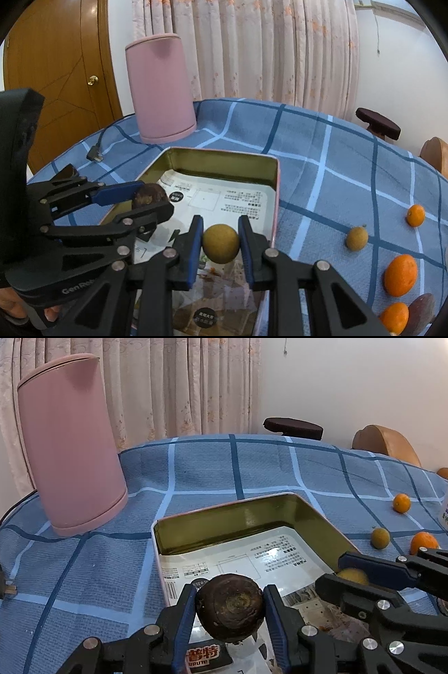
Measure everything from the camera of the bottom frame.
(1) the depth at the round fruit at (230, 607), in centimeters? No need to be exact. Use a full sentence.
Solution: Seen from the camera, the round fruit at (230, 607) lies at a depth of 11 cm.
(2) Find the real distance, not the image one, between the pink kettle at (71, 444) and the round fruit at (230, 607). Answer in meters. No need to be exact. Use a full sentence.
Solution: The distance from the pink kettle at (71, 444) to the round fruit at (230, 607) is 0.24 m.
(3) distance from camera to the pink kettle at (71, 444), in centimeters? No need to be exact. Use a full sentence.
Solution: From the viewpoint of this photo, the pink kettle at (71, 444) is 17 cm away.
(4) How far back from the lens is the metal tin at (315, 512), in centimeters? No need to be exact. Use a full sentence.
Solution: The metal tin at (315, 512) appears at a camera distance of 19 cm.
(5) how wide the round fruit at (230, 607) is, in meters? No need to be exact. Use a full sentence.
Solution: Width-wise, the round fruit at (230, 607) comes in at 0.04 m.
